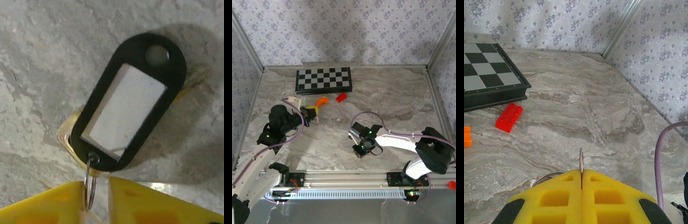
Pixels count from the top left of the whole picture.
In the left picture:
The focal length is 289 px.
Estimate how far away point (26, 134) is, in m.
0.103
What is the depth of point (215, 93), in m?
0.084
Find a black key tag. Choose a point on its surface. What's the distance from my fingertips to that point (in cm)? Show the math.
Where the fingertips would meet: at (97, 194), depth ~ 9.3 cm
Black key tag: at (126, 102), depth ~ 8.7 cm
Ahead = object depth - fingertip depth = 8.7 - 9.3 = -0.6 cm
Right of the fingertips ~ 0.9 cm
Down from the fingertips ~ -3.0 cm
Distance = sqrt(ahead**2 + right**2 + down**2) = sqrt((-0.6)**2 + 0.9**2 + (-3.0)**2) = 3.2 cm
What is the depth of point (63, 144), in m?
0.100
